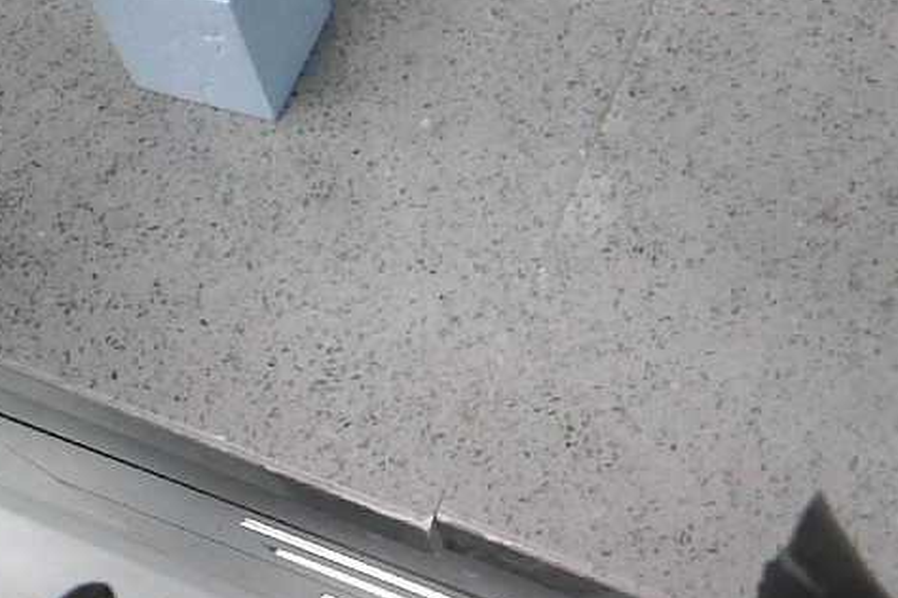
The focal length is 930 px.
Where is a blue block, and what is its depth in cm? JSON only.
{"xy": [205, 29], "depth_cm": 31.8}
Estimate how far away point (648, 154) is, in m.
0.335
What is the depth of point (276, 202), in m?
0.342
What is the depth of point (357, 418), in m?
0.306
